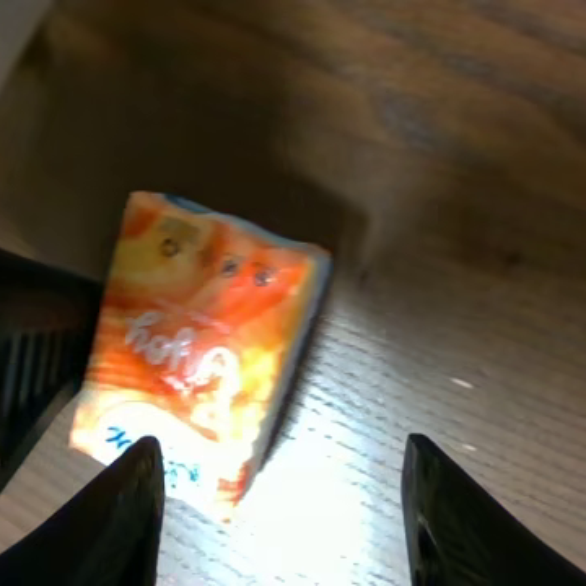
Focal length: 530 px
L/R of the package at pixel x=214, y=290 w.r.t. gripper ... left
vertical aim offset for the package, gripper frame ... up by 1.8 cm
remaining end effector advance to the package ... 4.5 cm
